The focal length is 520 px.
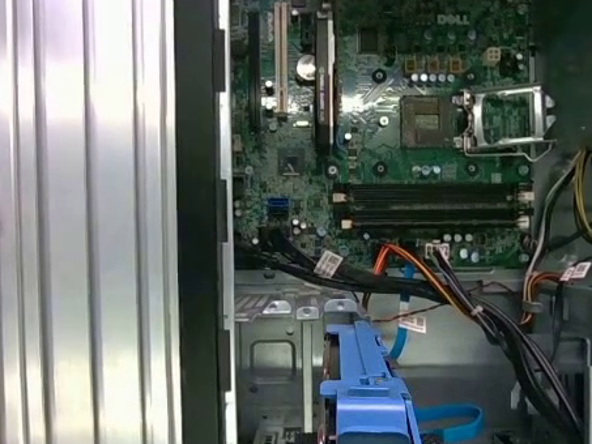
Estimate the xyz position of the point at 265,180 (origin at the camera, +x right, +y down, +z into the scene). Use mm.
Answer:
(-23, -33, 423)

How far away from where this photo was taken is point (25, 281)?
1.442 feet

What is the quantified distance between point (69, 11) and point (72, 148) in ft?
0.375

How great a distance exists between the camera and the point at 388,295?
37.6cm

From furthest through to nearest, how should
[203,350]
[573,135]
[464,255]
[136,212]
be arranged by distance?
[136,212]
[464,255]
[573,135]
[203,350]

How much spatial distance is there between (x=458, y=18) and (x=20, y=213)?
1.295ft

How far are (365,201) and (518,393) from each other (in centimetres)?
18.5

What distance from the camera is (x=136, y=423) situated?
0.430 metres

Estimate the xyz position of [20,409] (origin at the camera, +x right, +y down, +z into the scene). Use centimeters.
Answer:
(-22.9, 15.6, 43.3)

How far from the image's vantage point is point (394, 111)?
424 mm

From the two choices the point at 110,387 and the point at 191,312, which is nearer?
the point at 191,312

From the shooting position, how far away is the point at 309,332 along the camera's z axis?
0.429m

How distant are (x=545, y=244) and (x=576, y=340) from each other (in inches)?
3.76

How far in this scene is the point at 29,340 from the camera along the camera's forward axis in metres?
0.436

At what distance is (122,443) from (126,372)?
60 millimetres

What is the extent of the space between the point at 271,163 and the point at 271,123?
0.032 metres

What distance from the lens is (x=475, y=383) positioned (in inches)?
16.99

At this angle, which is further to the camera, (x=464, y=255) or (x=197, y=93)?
(x=464, y=255)

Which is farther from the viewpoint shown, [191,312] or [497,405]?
[497,405]

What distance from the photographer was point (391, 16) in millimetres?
429

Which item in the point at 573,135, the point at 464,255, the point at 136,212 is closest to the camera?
the point at 573,135

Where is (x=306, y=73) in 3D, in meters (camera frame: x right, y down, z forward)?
(0.009, -0.117, 0.421)

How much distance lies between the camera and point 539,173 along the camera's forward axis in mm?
428
